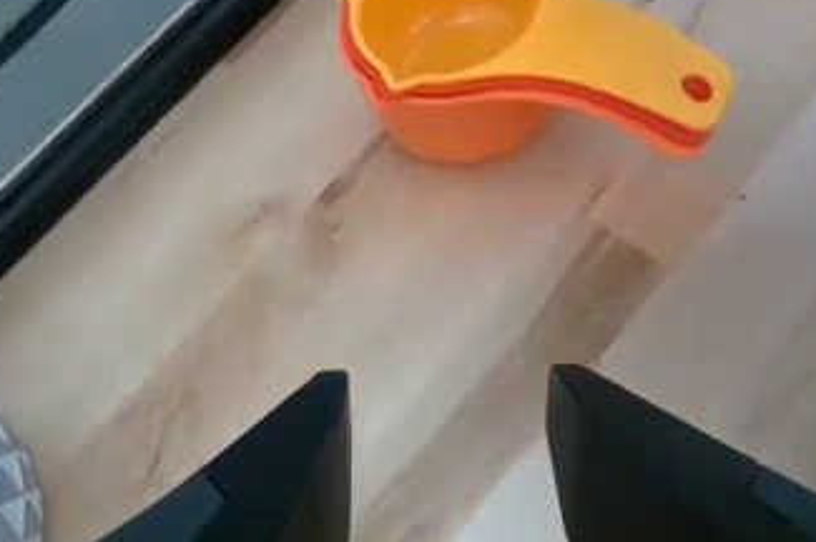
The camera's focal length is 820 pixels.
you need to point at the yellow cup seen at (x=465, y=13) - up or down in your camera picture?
Up
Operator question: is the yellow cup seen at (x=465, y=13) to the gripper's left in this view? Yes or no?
No
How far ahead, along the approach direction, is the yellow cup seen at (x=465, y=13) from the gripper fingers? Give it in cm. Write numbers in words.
Twenty-four centimetres
